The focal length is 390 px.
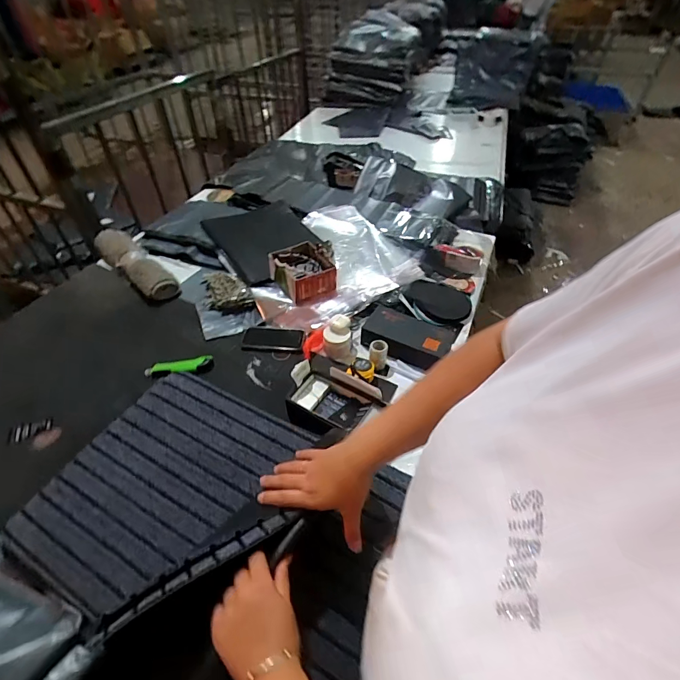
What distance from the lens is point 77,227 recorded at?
5.062 feet

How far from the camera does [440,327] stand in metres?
1.025

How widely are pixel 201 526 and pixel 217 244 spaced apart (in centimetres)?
84.6

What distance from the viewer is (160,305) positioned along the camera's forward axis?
3.540ft

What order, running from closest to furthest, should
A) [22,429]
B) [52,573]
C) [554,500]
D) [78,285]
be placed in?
[554,500], [52,573], [22,429], [78,285]

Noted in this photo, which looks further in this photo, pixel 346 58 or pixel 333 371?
pixel 346 58

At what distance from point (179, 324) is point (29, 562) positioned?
0.560 meters

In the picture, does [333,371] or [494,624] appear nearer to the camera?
[494,624]

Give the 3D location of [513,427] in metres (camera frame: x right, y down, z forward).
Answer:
(0.115, 0.058, 0.260)

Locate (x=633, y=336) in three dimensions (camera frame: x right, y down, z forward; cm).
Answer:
(17.0, -0.2, 22.7)

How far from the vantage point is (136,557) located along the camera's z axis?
1.949 ft

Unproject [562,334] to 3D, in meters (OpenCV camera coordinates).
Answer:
(0.159, -0.004, 0.280)

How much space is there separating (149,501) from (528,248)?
91.68 inches

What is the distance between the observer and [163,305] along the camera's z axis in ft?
3.546

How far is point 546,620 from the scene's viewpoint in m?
0.171

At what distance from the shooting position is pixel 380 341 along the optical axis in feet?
3.088

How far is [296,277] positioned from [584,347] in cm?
81.7

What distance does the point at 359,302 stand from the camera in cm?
105.0

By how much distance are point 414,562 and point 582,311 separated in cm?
20.5

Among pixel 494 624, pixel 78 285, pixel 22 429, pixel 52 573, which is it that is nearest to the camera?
pixel 494 624

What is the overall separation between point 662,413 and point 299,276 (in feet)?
2.892

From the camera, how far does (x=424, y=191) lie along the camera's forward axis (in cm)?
146.9

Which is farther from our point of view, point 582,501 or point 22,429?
point 22,429
